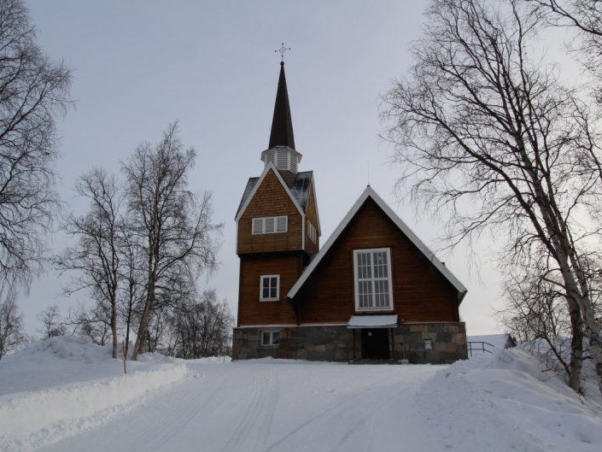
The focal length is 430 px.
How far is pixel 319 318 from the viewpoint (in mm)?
21377

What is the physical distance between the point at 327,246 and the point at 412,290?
4.51 meters

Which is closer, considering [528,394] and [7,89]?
[528,394]

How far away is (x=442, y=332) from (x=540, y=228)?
1157cm

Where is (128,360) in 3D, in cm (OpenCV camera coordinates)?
(-752, 585, 1911)

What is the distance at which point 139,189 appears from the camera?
65.8 feet

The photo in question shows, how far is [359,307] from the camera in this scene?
2092 centimetres

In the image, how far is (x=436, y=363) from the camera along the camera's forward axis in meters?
19.0

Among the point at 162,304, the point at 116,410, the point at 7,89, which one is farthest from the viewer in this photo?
the point at 162,304

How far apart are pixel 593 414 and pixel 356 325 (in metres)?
13.2

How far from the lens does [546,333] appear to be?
9.90 metres

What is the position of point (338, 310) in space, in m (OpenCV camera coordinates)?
(1.84, 4.13, 21.19)

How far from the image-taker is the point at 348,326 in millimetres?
19666

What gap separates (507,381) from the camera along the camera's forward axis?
26.3 feet

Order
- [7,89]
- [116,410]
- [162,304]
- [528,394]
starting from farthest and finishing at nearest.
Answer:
[162,304] → [7,89] → [116,410] → [528,394]

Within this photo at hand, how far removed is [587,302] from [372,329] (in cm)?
1367

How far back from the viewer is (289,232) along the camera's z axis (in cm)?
2378

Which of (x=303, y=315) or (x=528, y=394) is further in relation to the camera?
(x=303, y=315)

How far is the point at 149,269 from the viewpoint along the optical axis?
19.4m

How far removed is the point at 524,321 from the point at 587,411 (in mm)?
2835

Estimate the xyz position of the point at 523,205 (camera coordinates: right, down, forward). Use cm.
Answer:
(473, -43, 913)

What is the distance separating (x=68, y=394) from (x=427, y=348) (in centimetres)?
1511

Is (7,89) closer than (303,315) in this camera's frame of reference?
Yes
